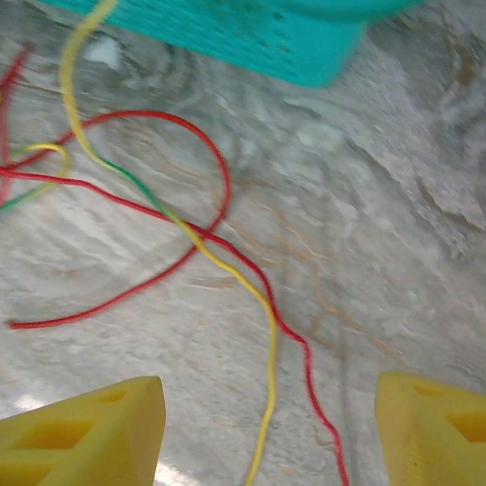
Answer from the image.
For the teal basket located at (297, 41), give the up-or-down offset from the gripper's boresight in the wrist image. -> 78mm up
How far must the end effector move forward until its tips are level with the teal basket? -> 103mm
L/R offset to the teal basket from the tips? -> 12mm right
